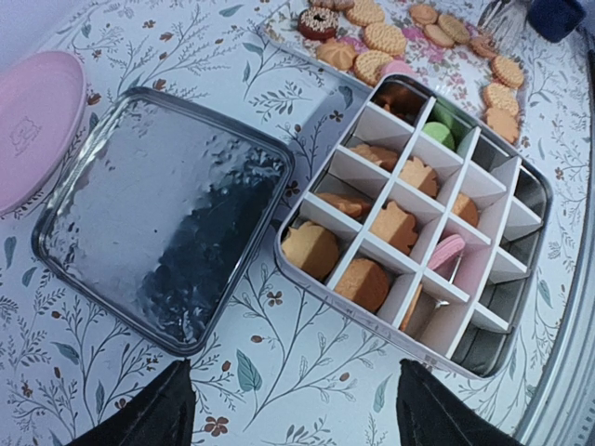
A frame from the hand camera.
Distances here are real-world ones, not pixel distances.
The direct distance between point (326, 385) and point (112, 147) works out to 10.5 inches.
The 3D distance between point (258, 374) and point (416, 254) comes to 5.6 inches.
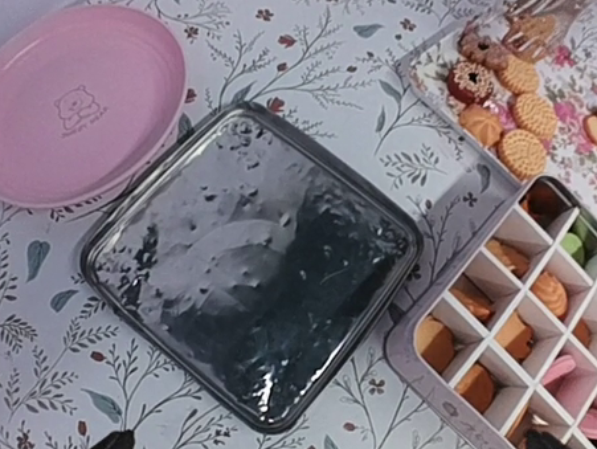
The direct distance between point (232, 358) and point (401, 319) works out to 4.7 inches.
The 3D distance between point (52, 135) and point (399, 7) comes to 13.8 inches.
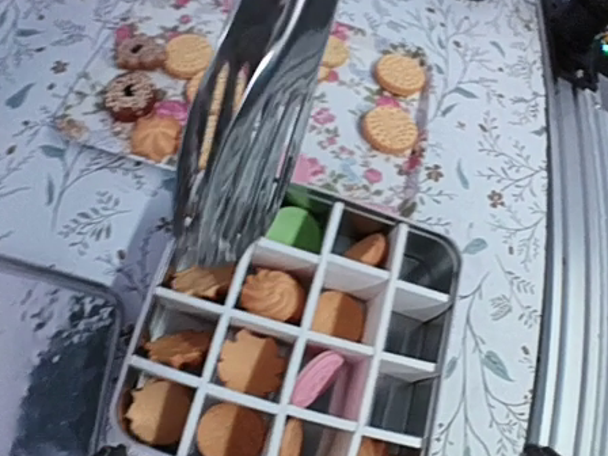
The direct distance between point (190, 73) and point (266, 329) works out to 9.0 inches.
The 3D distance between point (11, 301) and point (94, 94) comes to 7.2 inches.
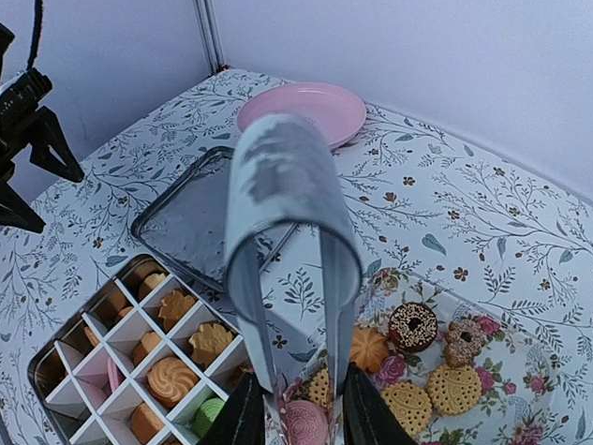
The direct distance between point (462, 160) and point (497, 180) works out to 2.3 inches.
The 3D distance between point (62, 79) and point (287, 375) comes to 24.5 inches.
